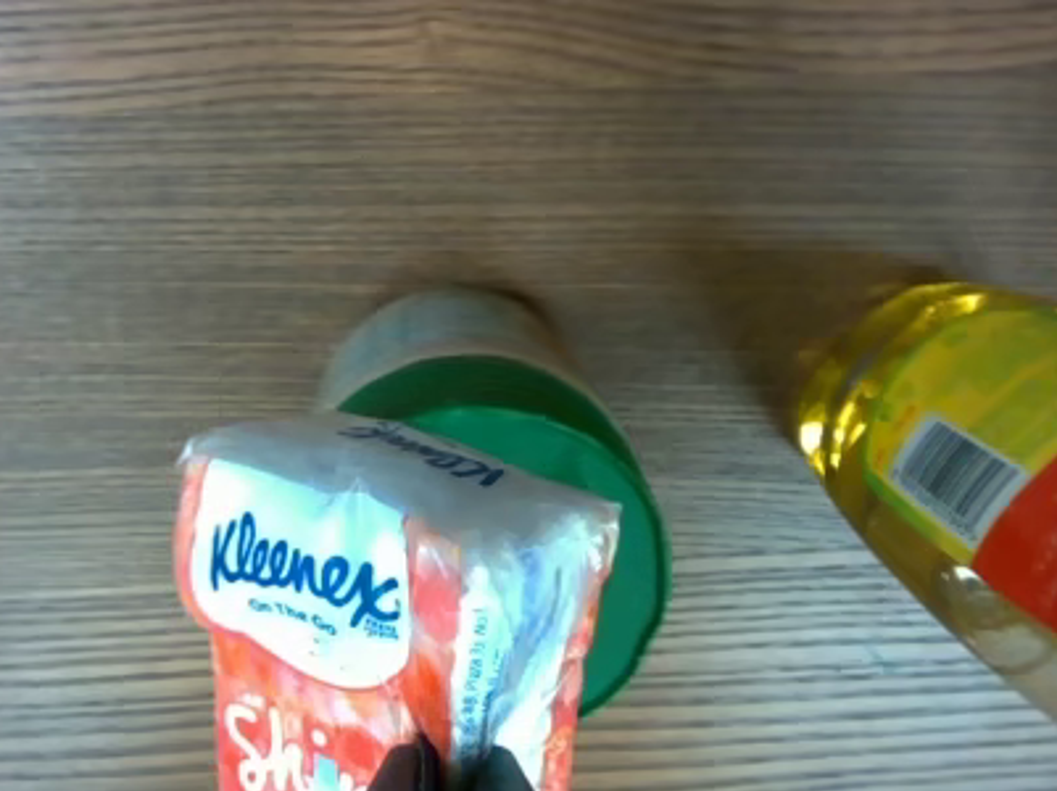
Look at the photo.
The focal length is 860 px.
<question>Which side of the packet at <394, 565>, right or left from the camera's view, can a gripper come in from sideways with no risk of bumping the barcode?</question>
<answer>left</answer>
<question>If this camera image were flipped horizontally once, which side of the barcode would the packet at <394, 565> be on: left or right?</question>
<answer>right</answer>
